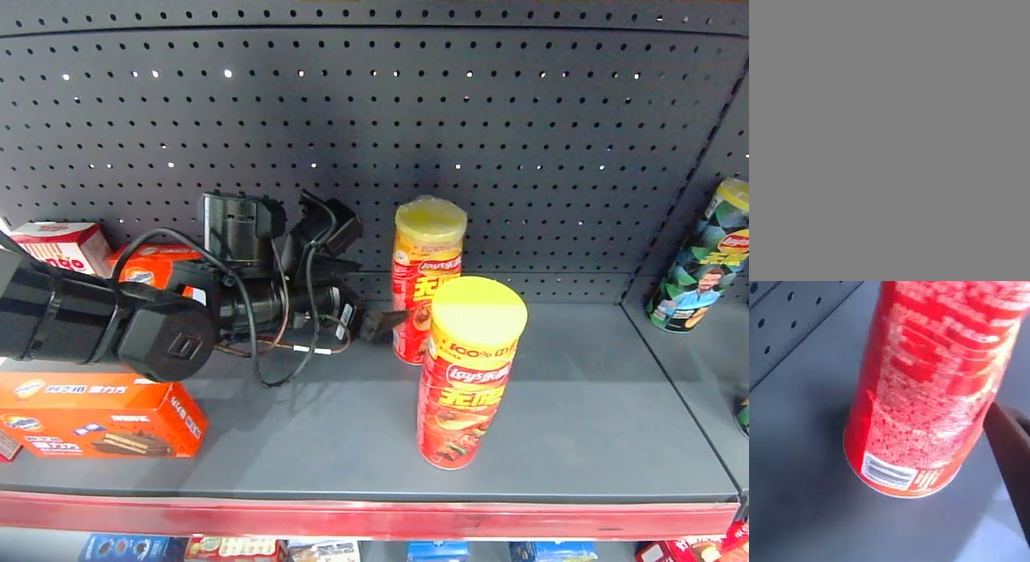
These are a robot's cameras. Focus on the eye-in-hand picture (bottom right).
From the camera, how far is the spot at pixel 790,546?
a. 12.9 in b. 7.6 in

b

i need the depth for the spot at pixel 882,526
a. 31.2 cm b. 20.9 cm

b

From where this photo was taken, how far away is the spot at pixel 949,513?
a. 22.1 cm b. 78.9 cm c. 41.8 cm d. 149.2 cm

a

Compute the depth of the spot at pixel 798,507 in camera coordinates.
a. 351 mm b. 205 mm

b

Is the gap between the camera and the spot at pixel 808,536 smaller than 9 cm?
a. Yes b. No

b

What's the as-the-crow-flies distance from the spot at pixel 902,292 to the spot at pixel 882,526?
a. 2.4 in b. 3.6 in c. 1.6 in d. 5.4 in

d

